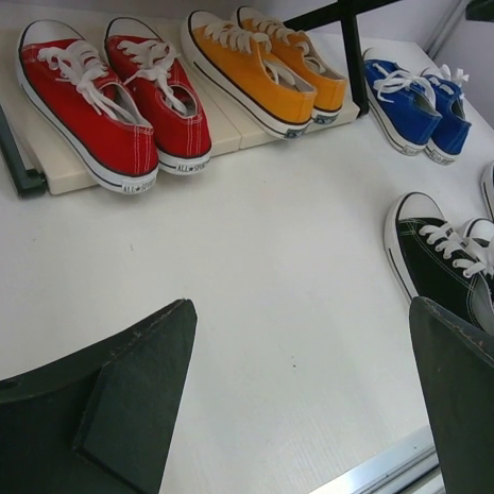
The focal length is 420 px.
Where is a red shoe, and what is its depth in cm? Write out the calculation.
Position in the image: (65, 79)
Edge pixels: (59, 131), (120, 81)
Apparent size = sqrt((120 - 59)**2 + (131 - 81)**2) = 79 px
Physical size ~ 7.8 cm
Depth = focal length * physical size / apparent size = 420 * 7.8 / 79 = 41.5 cm
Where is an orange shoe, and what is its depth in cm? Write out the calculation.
Position in the image: (231, 55)
Edge pixels: (229, 93), (271, 44)
Apparent size = sqrt((271 - 229)**2 + (93 - 44)**2) = 65 px
Physical size ~ 8.2 cm
Depth = focal length * physical size / apparent size = 420 * 8.2 / 65 = 53.0 cm
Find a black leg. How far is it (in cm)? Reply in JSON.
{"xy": [30, 183], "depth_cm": 39.3}
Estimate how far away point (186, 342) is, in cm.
13.8
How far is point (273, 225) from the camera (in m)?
0.496
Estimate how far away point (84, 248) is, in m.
0.397
